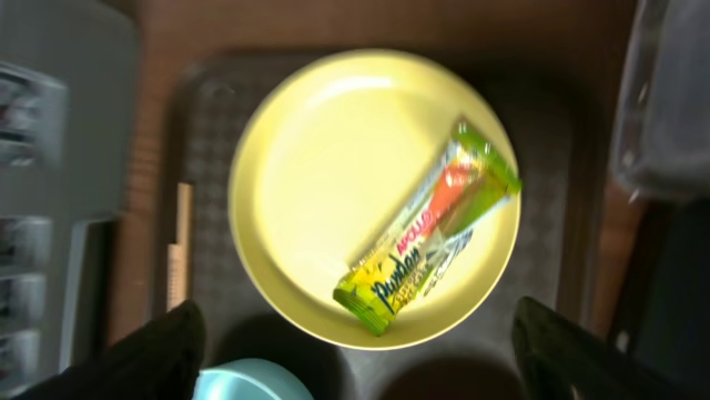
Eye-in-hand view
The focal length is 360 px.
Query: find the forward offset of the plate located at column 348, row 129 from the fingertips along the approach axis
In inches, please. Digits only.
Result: 6.8
